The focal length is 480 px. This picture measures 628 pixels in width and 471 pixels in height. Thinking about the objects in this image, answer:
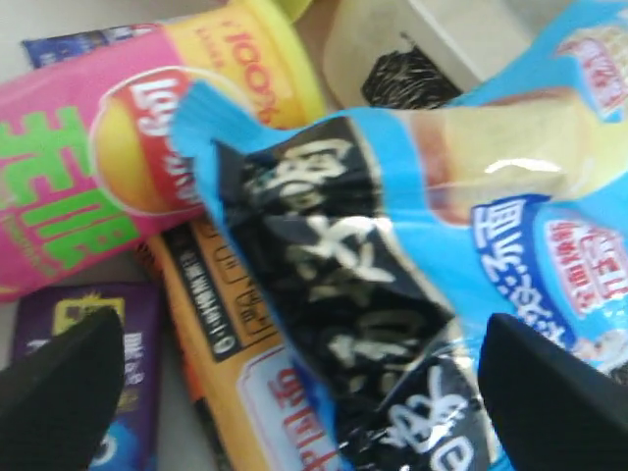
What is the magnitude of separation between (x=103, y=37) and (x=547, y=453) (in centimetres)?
22.1

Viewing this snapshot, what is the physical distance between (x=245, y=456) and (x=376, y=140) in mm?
120

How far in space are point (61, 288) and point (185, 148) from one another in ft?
0.344

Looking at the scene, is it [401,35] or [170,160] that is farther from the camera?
[401,35]

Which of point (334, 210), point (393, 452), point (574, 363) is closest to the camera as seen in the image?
point (574, 363)

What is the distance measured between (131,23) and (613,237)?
0.846 feet

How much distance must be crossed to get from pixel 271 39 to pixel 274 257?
0.259 feet

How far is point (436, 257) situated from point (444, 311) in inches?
0.59

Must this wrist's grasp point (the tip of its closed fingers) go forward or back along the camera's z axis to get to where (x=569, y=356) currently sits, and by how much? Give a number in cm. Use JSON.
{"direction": "back", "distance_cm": 2.5}

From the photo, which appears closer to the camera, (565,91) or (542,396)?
(542,396)

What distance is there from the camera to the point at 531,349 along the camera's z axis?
0.320 feet

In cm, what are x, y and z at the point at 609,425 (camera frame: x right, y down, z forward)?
(4.5, 3.2, 7.4)

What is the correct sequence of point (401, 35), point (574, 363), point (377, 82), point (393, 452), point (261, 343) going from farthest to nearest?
point (377, 82)
point (401, 35)
point (261, 343)
point (393, 452)
point (574, 363)

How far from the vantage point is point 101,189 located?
0.486ft

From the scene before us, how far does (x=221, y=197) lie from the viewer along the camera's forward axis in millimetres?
114

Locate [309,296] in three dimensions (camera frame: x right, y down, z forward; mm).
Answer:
(-1, 21, 123)

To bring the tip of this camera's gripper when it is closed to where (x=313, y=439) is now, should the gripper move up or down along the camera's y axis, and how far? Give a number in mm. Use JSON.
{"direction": "down", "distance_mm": 46}

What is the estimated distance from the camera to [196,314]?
18.4 centimetres

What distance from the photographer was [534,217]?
14.4cm

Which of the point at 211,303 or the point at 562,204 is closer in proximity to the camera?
the point at 562,204

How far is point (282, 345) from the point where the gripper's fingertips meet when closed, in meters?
0.063

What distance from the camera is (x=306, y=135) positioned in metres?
0.126

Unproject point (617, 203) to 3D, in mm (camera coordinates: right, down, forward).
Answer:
(88, -4, 141)

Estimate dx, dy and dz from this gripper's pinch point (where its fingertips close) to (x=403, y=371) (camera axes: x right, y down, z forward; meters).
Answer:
(0.025, 0.010, 0.012)

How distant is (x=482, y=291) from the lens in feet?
0.456

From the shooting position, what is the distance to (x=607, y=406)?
77 mm

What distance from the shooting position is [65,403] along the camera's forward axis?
9.1cm
